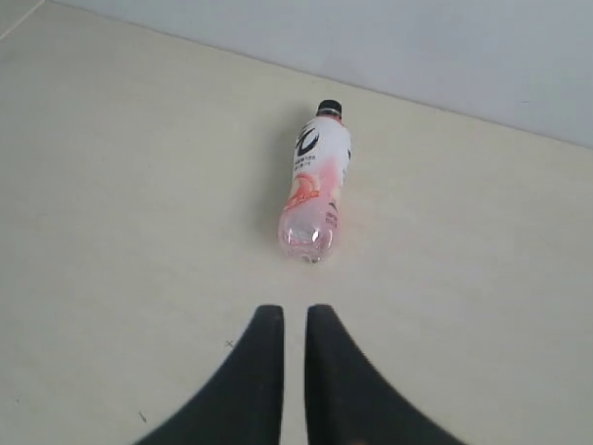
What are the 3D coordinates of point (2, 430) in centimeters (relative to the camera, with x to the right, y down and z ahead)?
(-29.5, 20.9, 49.3)

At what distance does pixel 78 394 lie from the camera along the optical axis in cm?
50.1

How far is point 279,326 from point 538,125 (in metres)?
0.558

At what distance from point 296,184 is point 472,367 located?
25.0 centimetres

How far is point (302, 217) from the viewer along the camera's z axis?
1.635ft

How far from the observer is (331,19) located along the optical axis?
1.883 feet

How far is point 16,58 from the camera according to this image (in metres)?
0.808

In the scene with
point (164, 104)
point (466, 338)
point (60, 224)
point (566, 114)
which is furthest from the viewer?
point (164, 104)

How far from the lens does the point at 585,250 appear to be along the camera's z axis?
1.630ft

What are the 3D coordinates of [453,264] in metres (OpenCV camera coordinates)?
(0.164, 0.044, 0.510)

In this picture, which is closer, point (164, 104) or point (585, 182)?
point (585, 182)

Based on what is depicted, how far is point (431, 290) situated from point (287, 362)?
43.7cm

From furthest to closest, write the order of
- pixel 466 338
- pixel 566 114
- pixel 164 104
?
pixel 164 104 → pixel 566 114 → pixel 466 338

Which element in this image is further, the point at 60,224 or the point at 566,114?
the point at 60,224

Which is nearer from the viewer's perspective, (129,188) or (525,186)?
(525,186)

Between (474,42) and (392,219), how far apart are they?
0.206 m

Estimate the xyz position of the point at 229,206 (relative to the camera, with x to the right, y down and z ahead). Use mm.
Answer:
(-82, -19, 591)

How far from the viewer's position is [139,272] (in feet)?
1.847

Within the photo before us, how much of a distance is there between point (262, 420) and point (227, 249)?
0.495 m

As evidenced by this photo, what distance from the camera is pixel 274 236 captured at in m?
0.561

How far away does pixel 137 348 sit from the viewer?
1.695ft

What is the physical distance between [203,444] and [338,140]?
0.503 m

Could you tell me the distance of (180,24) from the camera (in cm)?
74.5
